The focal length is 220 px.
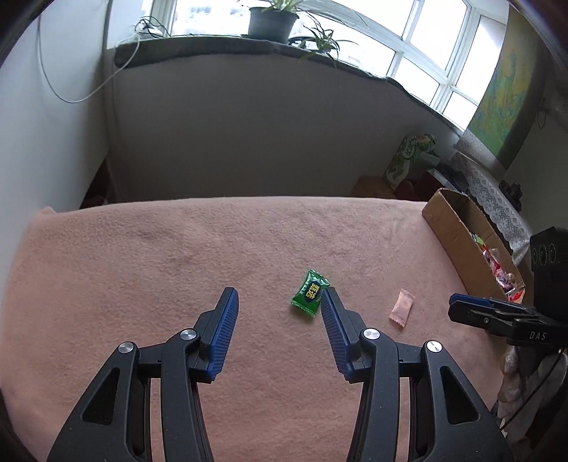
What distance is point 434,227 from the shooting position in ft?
1.062

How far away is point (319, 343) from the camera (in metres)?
0.170

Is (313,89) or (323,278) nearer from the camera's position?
(323,278)

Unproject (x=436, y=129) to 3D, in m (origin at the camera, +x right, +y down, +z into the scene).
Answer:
(0.763, -0.525, 0.766)

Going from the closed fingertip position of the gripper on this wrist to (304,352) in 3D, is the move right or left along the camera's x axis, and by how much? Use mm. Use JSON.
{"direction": "right", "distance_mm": 21}

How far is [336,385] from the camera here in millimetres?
147

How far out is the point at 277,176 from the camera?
781mm

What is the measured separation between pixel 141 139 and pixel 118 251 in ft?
1.666

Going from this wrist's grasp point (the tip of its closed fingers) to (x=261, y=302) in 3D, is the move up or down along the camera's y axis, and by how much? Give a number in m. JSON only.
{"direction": "down", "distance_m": 0.022}

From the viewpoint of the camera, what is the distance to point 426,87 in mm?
1290

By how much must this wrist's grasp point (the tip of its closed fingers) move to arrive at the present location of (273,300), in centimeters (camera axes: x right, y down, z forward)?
(-0.5, 2.1, 5.8)

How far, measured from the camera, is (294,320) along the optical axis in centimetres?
18.0

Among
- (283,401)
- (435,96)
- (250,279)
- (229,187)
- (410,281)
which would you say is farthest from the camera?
(435,96)

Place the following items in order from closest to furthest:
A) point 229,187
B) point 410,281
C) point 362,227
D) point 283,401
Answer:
point 283,401 → point 410,281 → point 362,227 → point 229,187

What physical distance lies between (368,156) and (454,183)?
20.01 inches

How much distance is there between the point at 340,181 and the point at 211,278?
2.737 ft

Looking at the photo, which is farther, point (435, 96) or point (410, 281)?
point (435, 96)

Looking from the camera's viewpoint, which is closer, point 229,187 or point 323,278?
point 323,278

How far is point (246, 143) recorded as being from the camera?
2.083 ft

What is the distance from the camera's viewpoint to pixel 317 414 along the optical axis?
12.7 cm

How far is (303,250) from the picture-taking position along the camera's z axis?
23.2 centimetres

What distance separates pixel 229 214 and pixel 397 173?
2.947 ft

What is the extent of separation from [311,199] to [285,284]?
0.139 m

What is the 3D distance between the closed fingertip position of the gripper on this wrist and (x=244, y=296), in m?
0.063

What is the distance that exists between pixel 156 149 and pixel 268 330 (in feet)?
2.051

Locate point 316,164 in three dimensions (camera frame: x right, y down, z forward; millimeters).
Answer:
(140, -274, 785)

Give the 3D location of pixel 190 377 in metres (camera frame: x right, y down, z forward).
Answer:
(-0.030, 0.047, 0.057)
